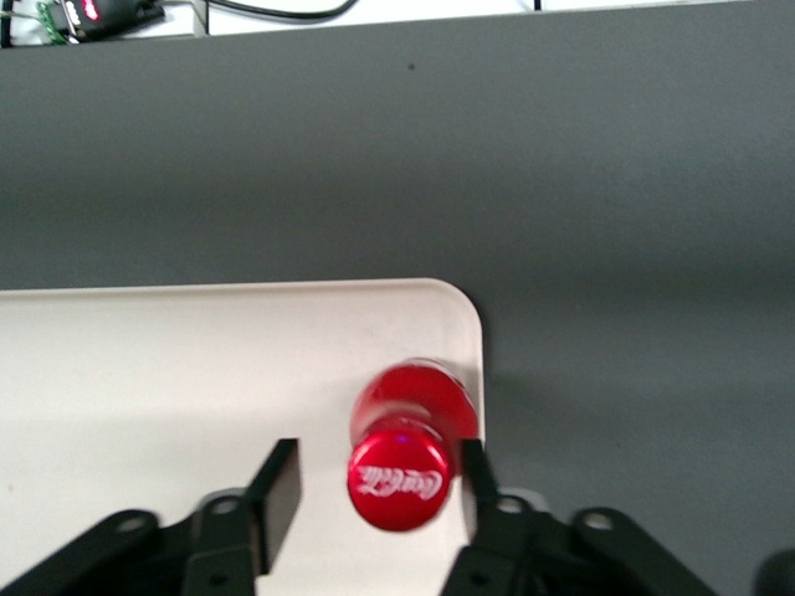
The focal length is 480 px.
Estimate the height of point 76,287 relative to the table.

0.0 cm

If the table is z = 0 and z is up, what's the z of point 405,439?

15.8 cm

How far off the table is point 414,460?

15.8 cm

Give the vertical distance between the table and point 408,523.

15.6 cm

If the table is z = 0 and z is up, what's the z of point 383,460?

15.8 cm

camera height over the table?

29.8 cm

